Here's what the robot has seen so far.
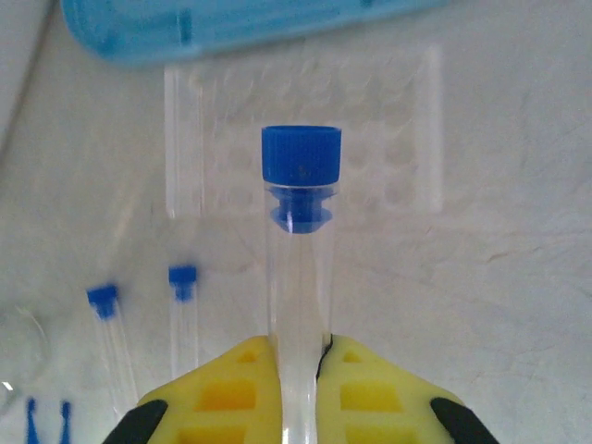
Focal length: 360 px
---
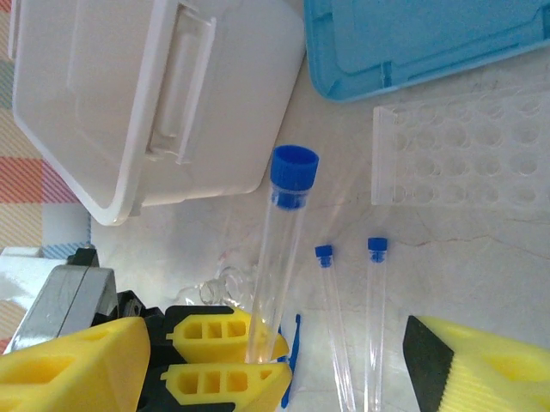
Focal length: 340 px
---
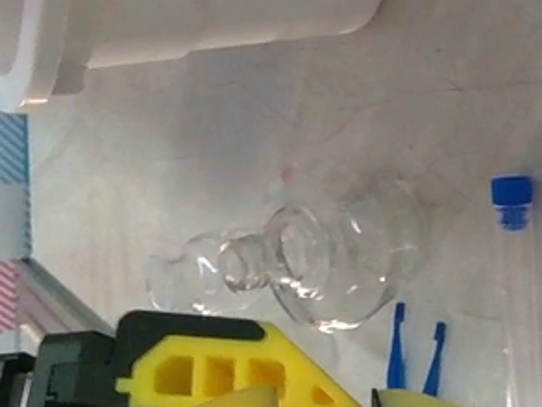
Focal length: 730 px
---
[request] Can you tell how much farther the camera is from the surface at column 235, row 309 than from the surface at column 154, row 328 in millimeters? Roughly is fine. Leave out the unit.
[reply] 246
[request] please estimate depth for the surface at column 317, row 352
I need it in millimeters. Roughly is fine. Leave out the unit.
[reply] 411
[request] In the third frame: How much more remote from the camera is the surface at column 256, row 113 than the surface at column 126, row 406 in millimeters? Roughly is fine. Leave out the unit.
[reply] 234
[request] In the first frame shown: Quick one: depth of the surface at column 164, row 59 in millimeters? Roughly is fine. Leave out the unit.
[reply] 212
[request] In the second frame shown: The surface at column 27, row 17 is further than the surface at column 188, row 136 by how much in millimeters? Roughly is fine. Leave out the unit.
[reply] 171
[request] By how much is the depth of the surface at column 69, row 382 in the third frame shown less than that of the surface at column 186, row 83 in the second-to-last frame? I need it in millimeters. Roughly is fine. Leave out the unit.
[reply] 39
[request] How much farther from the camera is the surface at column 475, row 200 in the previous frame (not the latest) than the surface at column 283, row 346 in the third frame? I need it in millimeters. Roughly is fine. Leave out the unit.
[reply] 45
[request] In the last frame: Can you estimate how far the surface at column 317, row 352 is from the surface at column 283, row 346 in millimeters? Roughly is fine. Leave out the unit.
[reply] 219
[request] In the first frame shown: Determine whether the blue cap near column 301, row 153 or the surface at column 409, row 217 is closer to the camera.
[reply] blue cap near column 301, row 153
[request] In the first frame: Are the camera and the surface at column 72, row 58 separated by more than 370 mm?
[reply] No
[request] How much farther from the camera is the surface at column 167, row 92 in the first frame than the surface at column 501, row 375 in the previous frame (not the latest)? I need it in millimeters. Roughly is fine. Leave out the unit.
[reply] 158
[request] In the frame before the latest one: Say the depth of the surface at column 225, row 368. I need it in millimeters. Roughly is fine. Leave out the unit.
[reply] 171
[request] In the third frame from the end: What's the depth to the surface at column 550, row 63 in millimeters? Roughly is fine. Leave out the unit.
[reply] 185
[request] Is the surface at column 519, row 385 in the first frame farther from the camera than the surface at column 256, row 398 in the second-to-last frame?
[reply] Yes
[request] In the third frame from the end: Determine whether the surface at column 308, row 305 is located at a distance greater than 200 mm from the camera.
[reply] No
